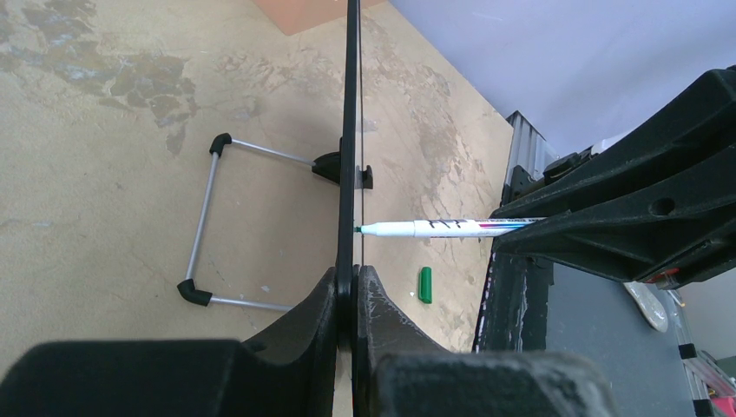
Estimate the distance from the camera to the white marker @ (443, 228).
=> 204 millimetres
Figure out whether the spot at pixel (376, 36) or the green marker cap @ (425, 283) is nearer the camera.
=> the green marker cap @ (425, 283)
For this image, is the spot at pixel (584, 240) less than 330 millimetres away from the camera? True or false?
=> true
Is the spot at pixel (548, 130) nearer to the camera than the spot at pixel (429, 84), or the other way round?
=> the spot at pixel (429, 84)
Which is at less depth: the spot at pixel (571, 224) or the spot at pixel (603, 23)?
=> the spot at pixel (571, 224)
